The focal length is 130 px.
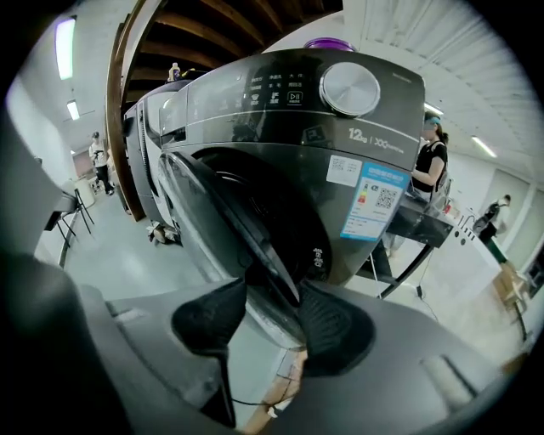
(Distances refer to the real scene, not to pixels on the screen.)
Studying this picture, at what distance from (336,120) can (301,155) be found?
2.36 inches

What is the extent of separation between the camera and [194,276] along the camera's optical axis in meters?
0.698

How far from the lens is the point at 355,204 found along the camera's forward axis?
0.155 m

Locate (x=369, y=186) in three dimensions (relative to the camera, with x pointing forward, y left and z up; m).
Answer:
(0.138, -0.120, 0.040)

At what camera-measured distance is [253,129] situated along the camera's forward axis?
15.6 cm

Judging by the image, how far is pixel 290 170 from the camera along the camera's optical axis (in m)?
0.166

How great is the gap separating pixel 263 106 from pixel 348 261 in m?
0.272

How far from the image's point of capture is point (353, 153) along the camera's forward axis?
12.8cm

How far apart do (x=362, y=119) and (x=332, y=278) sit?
0.888ft

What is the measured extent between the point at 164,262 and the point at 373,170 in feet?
3.851

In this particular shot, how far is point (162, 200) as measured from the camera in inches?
23.78

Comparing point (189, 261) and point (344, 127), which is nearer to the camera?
point (344, 127)

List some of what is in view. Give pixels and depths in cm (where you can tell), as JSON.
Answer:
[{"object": "washing machine", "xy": [357, 162], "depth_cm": 13.1}, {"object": "door", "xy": [222, 213]}]

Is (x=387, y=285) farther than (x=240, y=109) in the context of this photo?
Yes

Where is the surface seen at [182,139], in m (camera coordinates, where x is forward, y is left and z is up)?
(0.222, 0.204, 0.175)

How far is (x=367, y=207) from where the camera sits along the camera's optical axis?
15.1cm

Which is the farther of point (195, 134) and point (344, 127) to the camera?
point (195, 134)

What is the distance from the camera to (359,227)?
16.8 cm
